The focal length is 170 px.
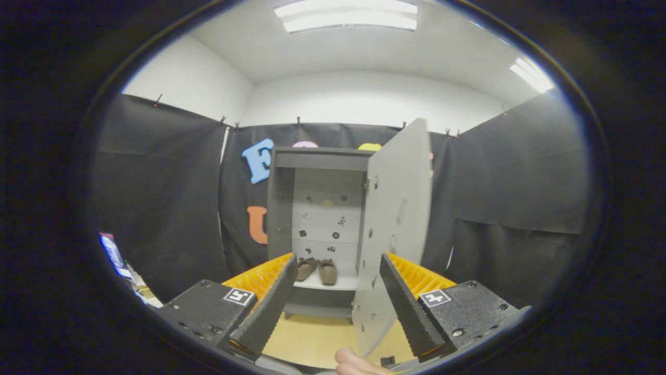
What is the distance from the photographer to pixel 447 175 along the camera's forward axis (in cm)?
108.8

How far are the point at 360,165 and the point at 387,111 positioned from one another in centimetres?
125.8

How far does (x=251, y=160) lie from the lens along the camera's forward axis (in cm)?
109.0

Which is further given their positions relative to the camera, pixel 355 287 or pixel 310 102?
pixel 310 102

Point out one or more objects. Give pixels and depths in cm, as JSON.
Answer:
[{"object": "grey shoe cabinet", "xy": [281, 203], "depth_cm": 68.9}]

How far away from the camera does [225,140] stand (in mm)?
1069

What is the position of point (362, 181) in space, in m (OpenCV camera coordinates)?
(0.129, -0.077, 0.885)

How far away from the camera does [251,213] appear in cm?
107.8

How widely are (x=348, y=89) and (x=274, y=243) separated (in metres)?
1.833

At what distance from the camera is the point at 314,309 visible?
655mm

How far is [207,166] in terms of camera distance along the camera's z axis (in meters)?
0.940

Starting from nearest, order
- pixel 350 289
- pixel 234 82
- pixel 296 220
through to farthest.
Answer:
pixel 350 289 → pixel 296 220 → pixel 234 82

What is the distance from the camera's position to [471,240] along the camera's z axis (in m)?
0.847

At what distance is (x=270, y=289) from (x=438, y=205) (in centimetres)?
123.9

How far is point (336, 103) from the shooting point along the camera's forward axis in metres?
1.525

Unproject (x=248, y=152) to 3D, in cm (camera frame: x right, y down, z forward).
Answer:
(-64.8, -35.2, 109.3)

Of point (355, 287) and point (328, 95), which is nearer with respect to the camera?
point (355, 287)

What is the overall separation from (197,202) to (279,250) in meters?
0.743
